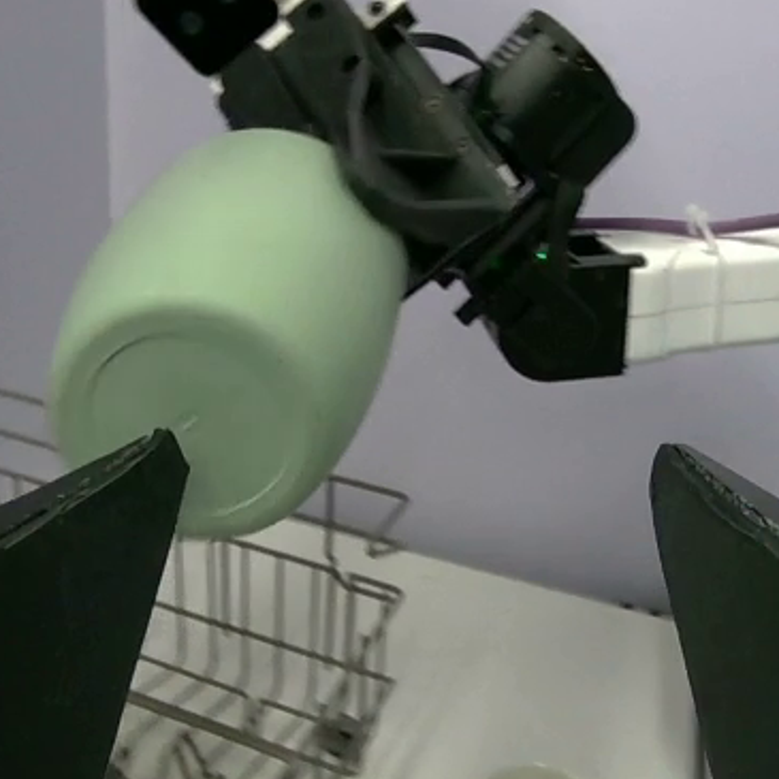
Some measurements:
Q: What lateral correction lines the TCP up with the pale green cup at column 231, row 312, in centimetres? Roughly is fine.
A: left: 3 cm
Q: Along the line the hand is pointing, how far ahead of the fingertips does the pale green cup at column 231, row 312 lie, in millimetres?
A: 15 mm
